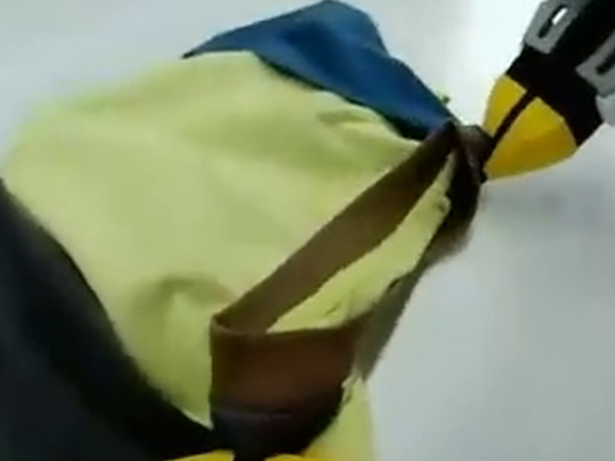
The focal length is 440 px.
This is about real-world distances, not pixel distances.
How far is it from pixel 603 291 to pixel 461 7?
0.43 meters

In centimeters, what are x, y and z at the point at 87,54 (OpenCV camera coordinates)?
(-17.2, -14.5, 30.0)

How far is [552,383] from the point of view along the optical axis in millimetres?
145

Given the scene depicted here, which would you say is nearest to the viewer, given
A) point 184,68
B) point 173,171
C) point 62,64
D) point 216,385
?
point 216,385

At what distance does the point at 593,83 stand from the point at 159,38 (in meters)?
0.31

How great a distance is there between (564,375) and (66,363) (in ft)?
0.59

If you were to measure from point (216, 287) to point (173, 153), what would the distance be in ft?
0.23

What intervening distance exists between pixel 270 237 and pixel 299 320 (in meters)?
0.04

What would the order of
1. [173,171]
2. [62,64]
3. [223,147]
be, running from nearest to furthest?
[173,171] → [223,147] → [62,64]

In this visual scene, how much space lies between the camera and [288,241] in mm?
159

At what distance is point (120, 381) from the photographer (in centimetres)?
10.7

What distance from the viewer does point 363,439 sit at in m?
0.12

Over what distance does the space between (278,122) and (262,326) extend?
10.4 cm

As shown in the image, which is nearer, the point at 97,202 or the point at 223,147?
the point at 97,202

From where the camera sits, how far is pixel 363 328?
13.5 centimetres

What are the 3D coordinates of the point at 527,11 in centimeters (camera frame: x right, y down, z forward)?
(34.1, -33.1, 54.1)

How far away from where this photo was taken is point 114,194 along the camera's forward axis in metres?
0.15

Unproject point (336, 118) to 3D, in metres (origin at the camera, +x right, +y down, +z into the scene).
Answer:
(0.014, -0.053, 0.204)

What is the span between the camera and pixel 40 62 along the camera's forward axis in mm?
292

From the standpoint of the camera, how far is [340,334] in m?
0.13

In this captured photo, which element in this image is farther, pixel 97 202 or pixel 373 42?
pixel 373 42

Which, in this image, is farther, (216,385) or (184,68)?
(184,68)

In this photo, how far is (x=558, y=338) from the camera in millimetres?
160
